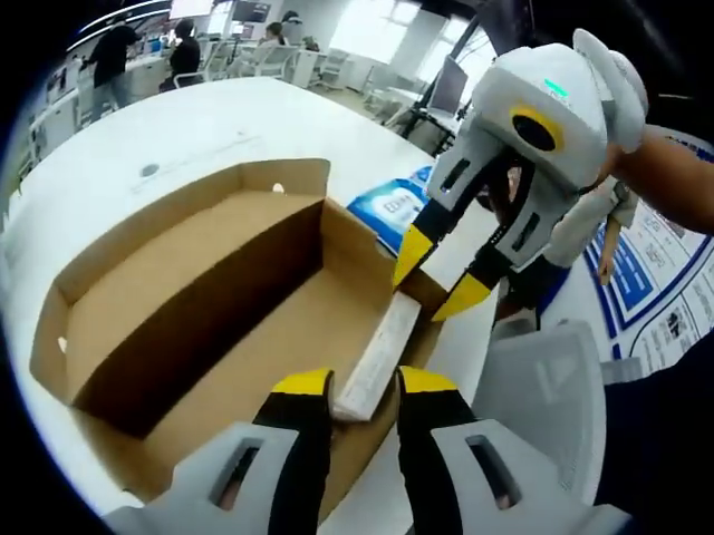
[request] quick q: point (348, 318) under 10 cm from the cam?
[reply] Nope.
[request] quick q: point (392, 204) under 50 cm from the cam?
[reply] Yep.
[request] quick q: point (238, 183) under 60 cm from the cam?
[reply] Yep.
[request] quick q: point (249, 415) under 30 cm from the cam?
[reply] Yep.
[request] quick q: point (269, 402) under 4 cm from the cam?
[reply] Nope.
